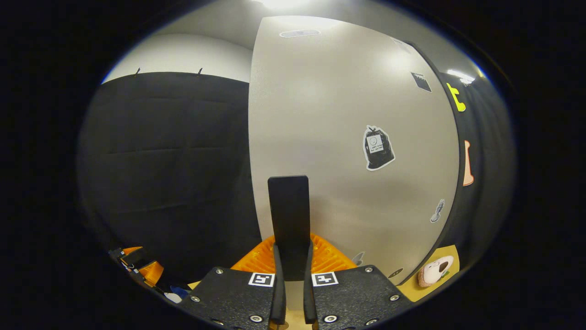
**Given the door handle located at column 289, row 219 and the cabinet door located at column 348, row 151, return the one farther from the camera.**
The cabinet door

**What distance is the spot at pixel column 283, row 70 from the camera at in millimeters?**
184 mm

**What's the range from the camera to the spot at pixel column 179, row 221 in millimeters?**
667 mm

**Roughly how far is the cabinet door located at column 348, row 151 from the spot at pixel column 369, row 231 in the actual scene in millimeters?**
121 mm

**Depth to the spot at pixel column 246, row 152, please. (Unit: millimeters)**
1229 mm

**How far does the spot at pixel column 266, row 140 lie from the point of view of this shot in millimeters?**
210 mm

**Which of the spot at pixel column 286, row 230 or the spot at pixel column 208, row 233 is the shorter distance from the camera?**
The spot at pixel column 286, row 230

**What's the camera's distance to the spot at pixel column 369, row 231 in millimeters?**
158 mm

